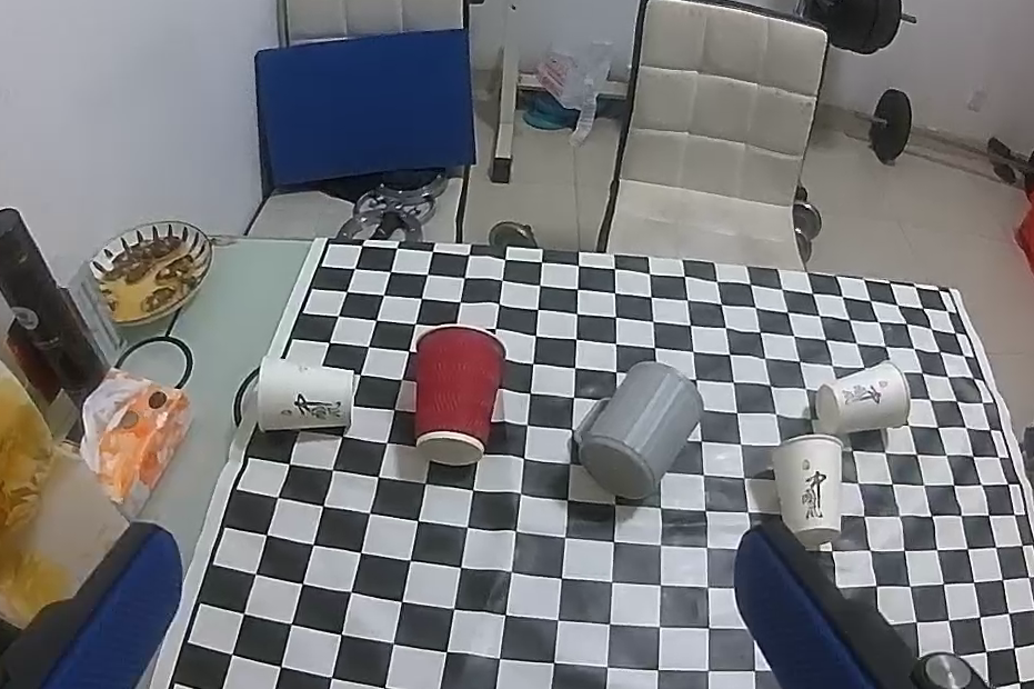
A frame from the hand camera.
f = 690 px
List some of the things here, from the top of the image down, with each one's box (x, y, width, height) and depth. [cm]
round patterned bowl: [89, 222, 123, 108], 81.1 cm
red paper cup: [415, 326, 90, 140], 62.9 cm
white paper cup: [253, 359, 104, 72], 62.9 cm
gray cup: [573, 362, 130, 139], 56.3 cm
white paper cup: [814, 362, 97, 74], 60.6 cm
white paper cup: [773, 435, 70, 114], 55.2 cm

